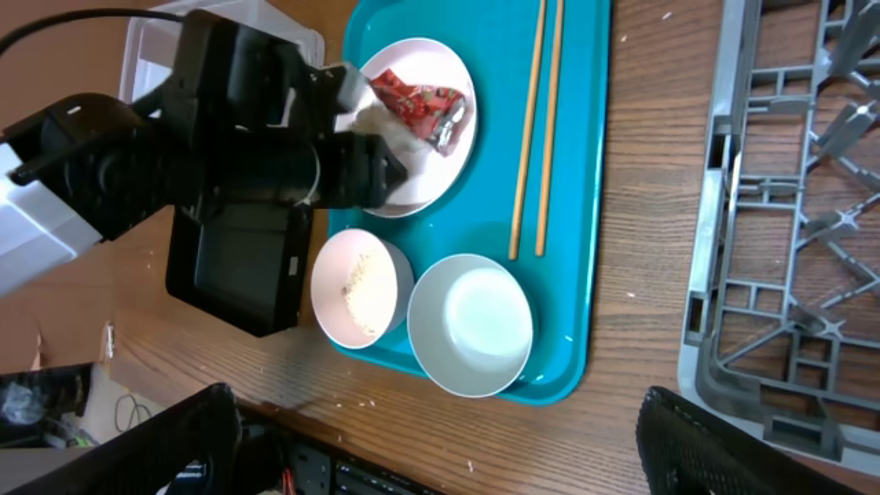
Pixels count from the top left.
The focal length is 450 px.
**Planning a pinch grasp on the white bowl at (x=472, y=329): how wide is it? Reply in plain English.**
Somewhere near 4.4 inches.

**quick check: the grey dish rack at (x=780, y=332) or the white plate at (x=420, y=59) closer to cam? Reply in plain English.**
The closer one is the grey dish rack.

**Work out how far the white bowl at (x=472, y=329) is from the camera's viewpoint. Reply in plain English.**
About 16.5 inches from the camera.

